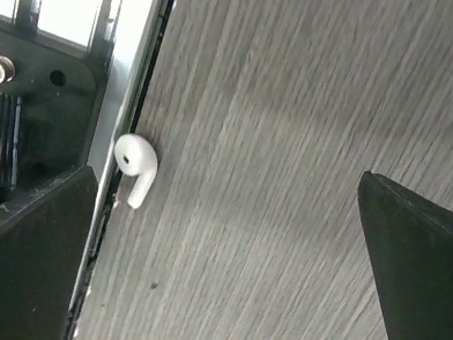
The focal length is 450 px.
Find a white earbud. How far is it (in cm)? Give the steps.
Position in the image: (134, 153)
Edges: (123, 173), (157, 164)
Apparent size = sqrt((157 - 123)**2 + (173 - 164)**2) = 35 px
Actual size ~ 1.4 cm
Distance = focal length * actual size / apparent size = 450 * 1.4 / 35 = 18.0 cm
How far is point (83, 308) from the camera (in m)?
0.22
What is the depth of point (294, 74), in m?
0.17
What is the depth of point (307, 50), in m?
0.16
